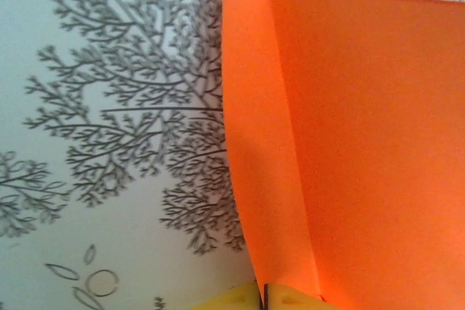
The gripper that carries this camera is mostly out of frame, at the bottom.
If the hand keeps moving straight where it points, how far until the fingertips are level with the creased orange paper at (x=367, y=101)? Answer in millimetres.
9 millimetres from the fingertips.
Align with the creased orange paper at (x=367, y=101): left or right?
That's right.
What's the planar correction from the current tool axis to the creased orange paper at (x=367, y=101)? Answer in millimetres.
It's 25 millimetres right and 57 millimetres up in the gripper's frame.
